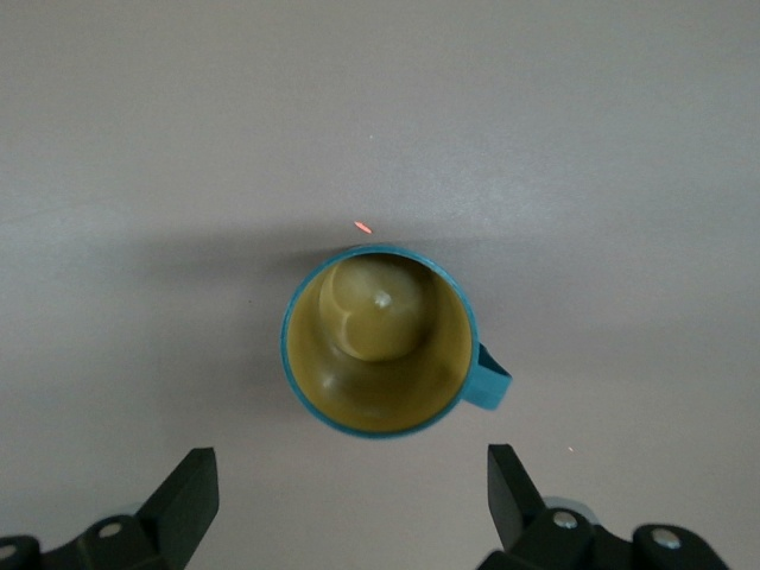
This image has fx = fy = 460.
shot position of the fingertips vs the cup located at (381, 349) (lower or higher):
Lower.
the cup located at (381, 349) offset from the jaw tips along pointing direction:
126 millimeters.
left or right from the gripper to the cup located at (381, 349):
Right.
